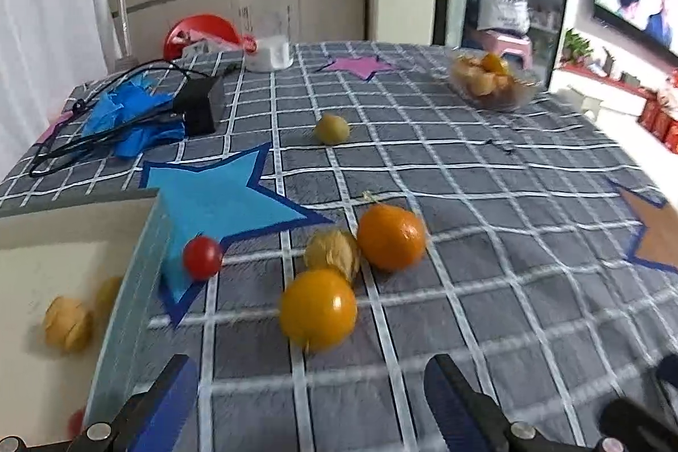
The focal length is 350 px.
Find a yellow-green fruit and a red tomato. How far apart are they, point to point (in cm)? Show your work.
Yellow-green fruit: at (333, 247), depth ~ 17.2 cm
Red tomato: at (203, 255), depth ~ 18.1 cm
Gap in the image plane ~ 6.8 cm
Depth gap = 18.1 - 17.2 = 0.9 cm
Total distance = sqrt(gap in the image plane**2 + depth gap**2) = sqrt(6.8**2 + 0.9**2) = 6.9 cm
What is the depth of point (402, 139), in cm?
28.3
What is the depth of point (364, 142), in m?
0.281
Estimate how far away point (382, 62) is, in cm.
43.6
